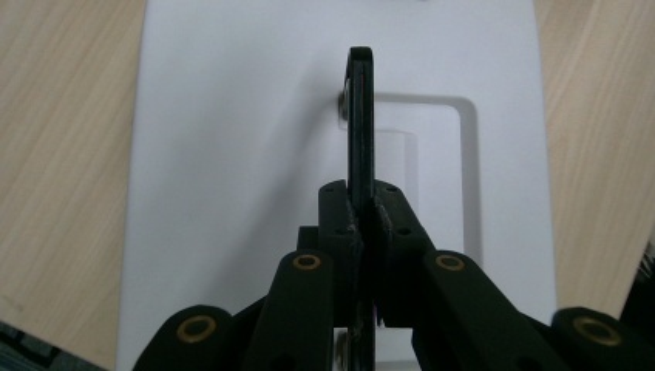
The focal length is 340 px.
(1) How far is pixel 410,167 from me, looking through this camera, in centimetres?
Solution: Somewhere near 18.2 centimetres.
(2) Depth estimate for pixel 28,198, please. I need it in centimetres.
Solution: Depth: 17.5 centimetres.
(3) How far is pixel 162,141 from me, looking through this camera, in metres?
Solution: 0.166 metres, roughly.
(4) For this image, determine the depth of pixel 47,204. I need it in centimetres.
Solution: It's about 17.5 centimetres away.
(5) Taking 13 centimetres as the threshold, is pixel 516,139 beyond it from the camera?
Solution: Yes.
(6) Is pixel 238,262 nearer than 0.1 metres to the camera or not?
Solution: No.
